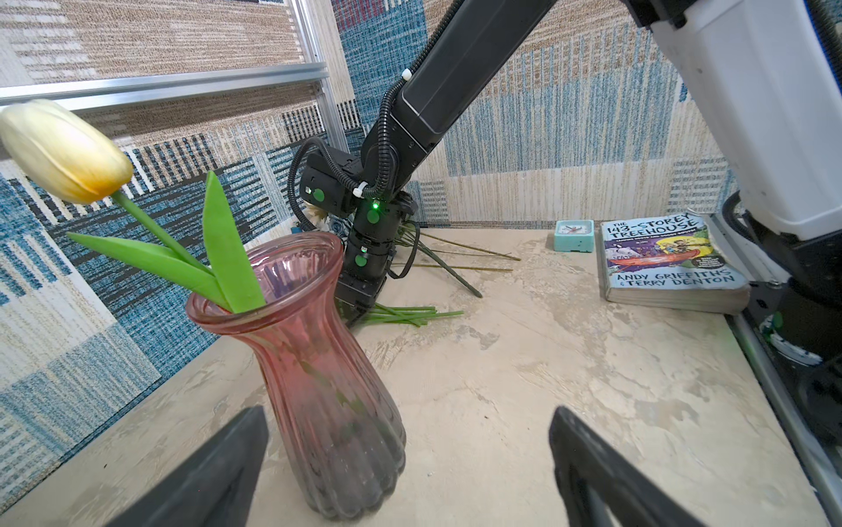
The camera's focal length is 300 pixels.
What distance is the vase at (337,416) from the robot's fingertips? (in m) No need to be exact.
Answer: 0.14 m
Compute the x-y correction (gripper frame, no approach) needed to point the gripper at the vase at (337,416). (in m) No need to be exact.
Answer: left 0.05 m, down 0.11 m
